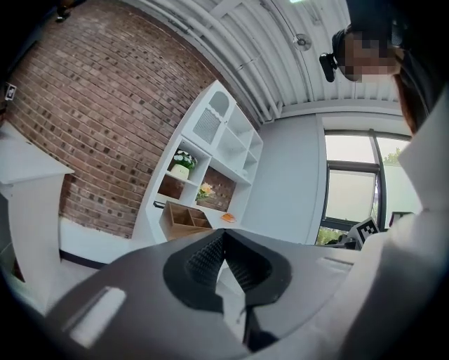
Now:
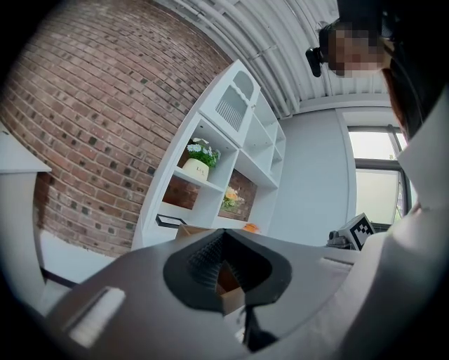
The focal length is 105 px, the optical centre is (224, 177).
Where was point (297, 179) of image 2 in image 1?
[272, 178]
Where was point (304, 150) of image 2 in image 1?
[281, 152]
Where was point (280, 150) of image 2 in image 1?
[255, 154]
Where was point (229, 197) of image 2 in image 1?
[204, 190]
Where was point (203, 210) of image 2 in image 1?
[185, 200]
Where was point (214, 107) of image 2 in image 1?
[192, 129]
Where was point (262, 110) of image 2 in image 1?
[238, 120]
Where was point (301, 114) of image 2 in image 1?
[282, 118]
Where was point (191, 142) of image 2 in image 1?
[176, 153]
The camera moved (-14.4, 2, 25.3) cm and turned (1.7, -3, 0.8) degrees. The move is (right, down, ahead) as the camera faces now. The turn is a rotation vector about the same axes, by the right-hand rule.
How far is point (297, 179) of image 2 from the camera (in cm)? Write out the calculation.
Same point in image 1: (272, 178)
Lens distortion: too large to triangulate
Estimated depth: about 117.2 cm
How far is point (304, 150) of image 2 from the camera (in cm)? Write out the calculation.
Same point in image 1: (281, 152)
Lens distortion: too large to triangulate
Estimated depth: about 123.7 cm
